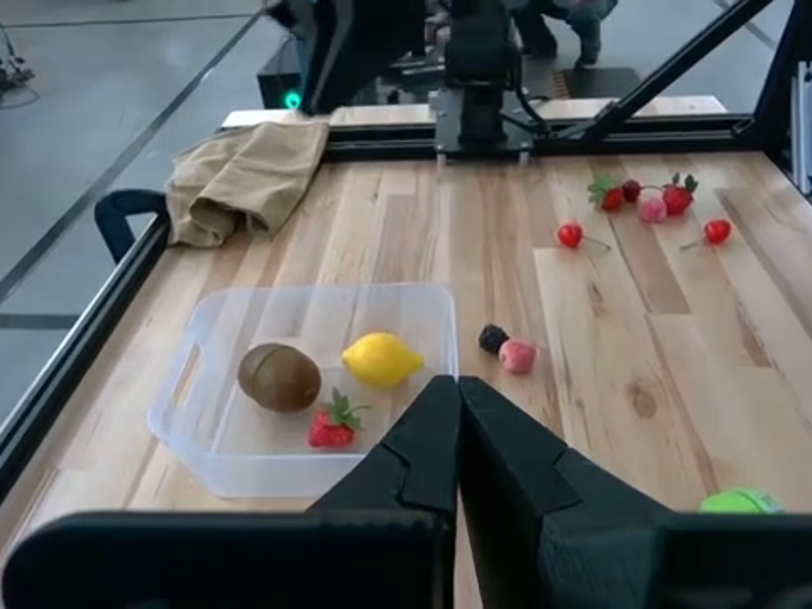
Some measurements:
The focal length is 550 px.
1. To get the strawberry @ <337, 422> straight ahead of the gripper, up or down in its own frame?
Down.
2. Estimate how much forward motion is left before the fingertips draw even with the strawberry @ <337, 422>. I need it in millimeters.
267 mm.
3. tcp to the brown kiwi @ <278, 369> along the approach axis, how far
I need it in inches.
10.6 in.
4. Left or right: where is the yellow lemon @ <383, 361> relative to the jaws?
Left.
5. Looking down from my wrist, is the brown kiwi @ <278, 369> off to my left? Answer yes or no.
Yes.
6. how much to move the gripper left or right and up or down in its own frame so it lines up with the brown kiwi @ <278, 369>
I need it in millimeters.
Left: 112 mm; down: 125 mm.
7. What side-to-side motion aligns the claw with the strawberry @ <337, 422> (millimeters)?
Left: 70 mm.
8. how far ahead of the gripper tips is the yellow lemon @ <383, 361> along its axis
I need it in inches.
11.4 in.
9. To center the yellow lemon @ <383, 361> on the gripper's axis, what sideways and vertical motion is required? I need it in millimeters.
Left: 36 mm; down: 127 mm.
